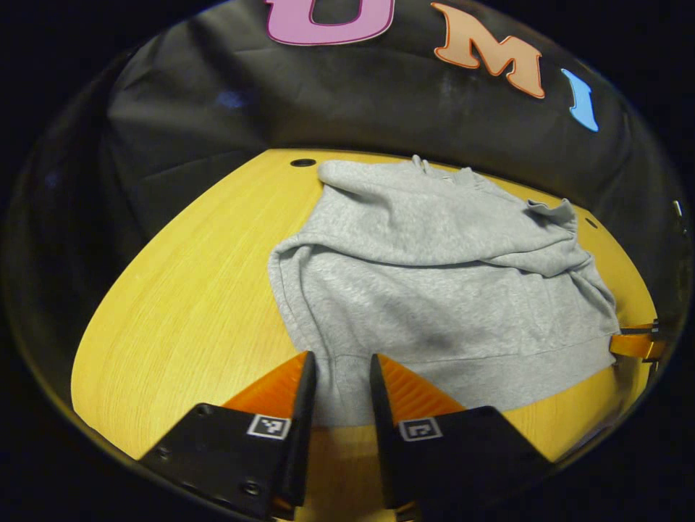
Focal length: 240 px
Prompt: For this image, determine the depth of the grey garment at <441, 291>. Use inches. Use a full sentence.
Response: The grey garment at <441, 291> appears at a camera distance of 7.3 in.

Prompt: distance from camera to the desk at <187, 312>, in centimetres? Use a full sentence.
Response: The desk at <187, 312> is at a depth of 16.7 cm.

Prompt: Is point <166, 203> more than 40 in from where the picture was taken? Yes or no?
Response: no

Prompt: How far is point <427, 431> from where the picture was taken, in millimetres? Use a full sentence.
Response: Point <427, 431> lies at roughly 55 mm from the camera.

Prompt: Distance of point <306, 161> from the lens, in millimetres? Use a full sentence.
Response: The camera is separated from point <306, 161> by 438 mm.

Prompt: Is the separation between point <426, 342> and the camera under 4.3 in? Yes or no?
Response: no

